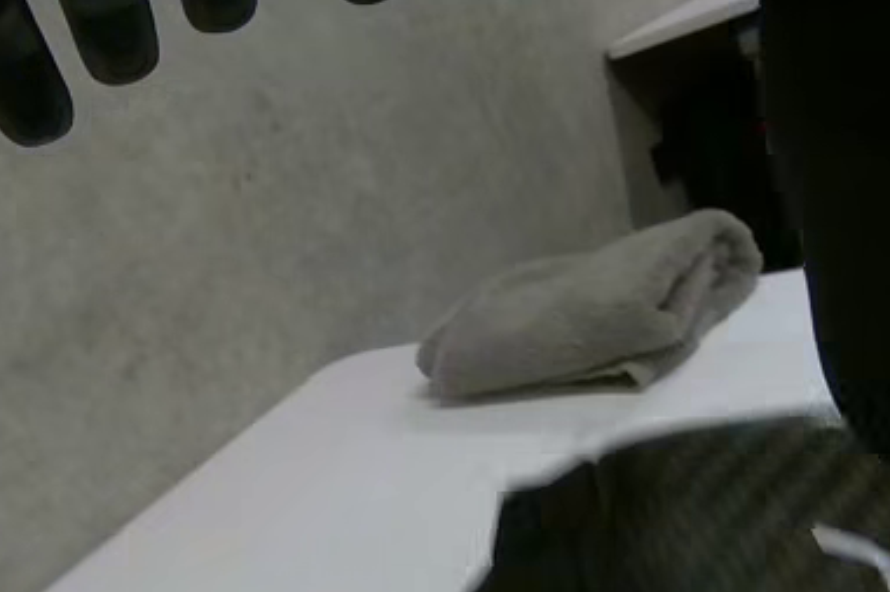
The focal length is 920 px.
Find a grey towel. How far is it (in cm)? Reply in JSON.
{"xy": [591, 310], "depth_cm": 60.1}
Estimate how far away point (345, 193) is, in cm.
104.5
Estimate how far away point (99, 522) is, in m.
0.74
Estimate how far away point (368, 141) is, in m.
1.09
